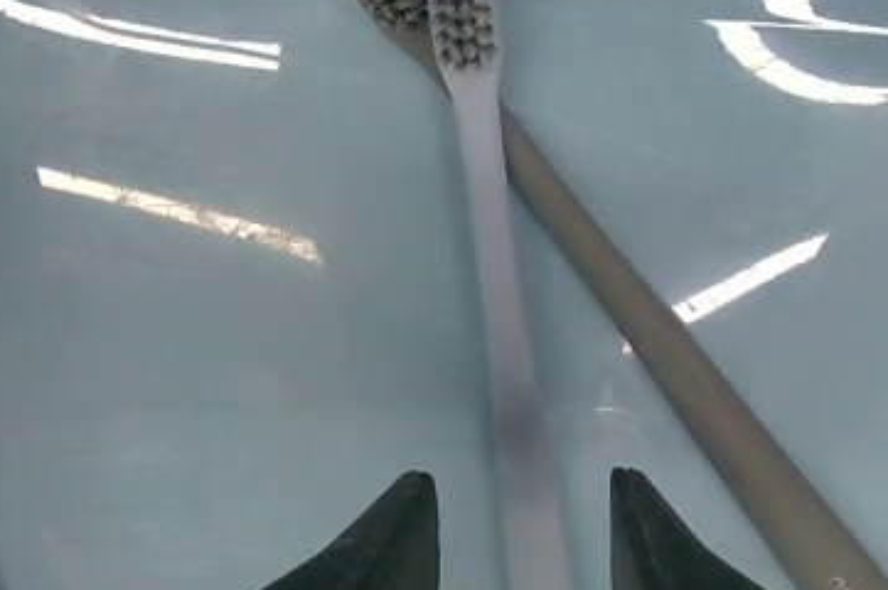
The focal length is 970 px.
How far do the fingertips need to slide left or right to match up with the pale blue brush at x=507, y=389?
Answer:
0.3 cm to the left.
How much does the wrist need to advance for the fingertips to be even with the pale blue brush at x=507, y=389?
Answer:
2.6 cm.
